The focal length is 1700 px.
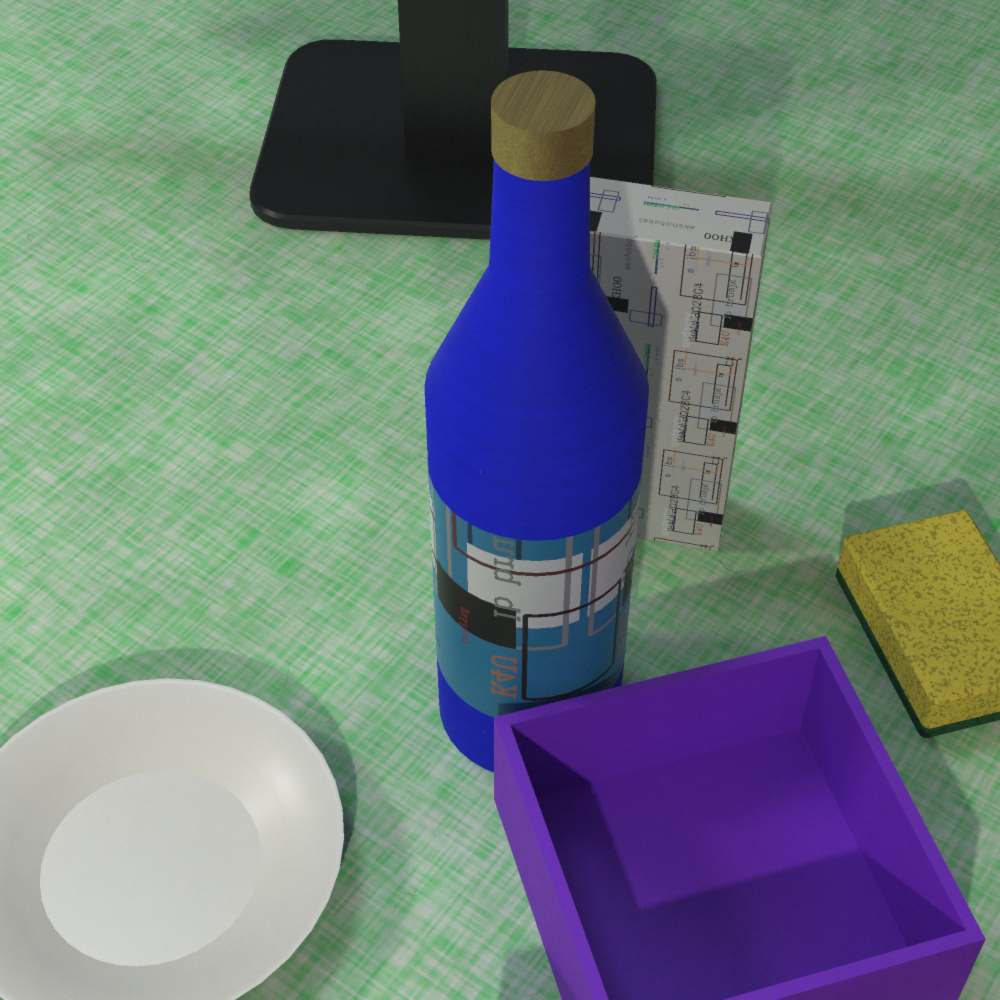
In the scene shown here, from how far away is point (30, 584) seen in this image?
75.5 centimetres

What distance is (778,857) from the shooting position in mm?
661

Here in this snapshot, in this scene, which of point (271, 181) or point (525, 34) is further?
point (525, 34)

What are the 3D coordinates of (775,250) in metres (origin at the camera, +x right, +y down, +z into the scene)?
(0.147, -0.133, 0.906)

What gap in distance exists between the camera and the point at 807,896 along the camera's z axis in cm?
65.0

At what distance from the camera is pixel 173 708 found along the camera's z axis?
2.267ft

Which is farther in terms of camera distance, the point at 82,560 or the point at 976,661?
the point at 82,560

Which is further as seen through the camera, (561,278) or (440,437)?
(440,437)

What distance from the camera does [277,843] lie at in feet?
2.164

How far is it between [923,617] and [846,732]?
0.083 metres

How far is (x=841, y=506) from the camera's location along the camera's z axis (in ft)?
2.577

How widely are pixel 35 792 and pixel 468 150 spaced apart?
17.23 inches

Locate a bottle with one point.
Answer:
[533, 438]

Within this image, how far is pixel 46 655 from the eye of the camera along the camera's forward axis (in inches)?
28.70

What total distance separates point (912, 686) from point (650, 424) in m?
0.153

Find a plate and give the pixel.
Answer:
(161, 844)

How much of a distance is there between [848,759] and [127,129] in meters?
0.569

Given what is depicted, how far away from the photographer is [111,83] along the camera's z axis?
39.63 inches

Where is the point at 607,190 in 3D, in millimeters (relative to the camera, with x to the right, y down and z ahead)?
(42, -121, 664)
